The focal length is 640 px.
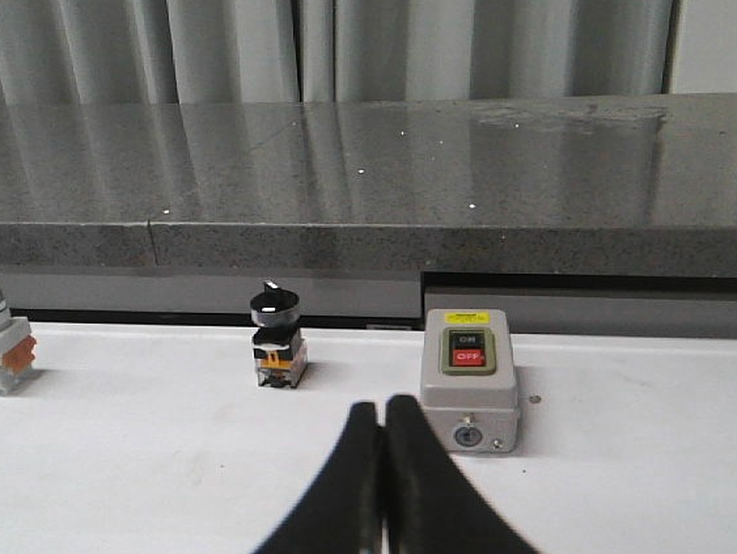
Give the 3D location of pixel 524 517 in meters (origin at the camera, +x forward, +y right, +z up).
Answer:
(0.349, 0.084, -0.130)

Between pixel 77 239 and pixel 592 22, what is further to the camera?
pixel 592 22

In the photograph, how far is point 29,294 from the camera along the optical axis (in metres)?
0.590

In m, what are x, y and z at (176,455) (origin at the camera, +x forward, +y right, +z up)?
(0.412, -0.121, -0.112)

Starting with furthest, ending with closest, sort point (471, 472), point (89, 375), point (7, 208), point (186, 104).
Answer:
point (186, 104)
point (7, 208)
point (89, 375)
point (471, 472)

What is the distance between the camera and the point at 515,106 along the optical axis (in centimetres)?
97.0

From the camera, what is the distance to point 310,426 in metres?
0.432

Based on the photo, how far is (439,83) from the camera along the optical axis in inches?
43.11

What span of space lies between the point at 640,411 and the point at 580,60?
778 mm

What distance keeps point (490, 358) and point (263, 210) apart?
25.2 centimetres

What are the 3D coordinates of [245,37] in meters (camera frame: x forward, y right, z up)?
(1.075, -0.204, 0.397)

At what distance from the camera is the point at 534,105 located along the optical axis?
974mm

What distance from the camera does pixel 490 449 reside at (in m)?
0.390

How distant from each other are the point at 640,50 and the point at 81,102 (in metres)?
0.969

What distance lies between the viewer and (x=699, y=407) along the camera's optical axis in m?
0.428

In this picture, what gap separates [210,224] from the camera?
52.3cm

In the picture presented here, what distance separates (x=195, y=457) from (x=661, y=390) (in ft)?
1.035

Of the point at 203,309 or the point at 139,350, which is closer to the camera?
the point at 139,350

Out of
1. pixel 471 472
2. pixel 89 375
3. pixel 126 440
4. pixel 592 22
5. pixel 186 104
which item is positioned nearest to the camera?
pixel 471 472

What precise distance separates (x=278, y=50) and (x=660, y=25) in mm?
603

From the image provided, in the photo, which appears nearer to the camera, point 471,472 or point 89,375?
point 471,472

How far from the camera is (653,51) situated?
1011 millimetres

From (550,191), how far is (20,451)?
1.479 ft
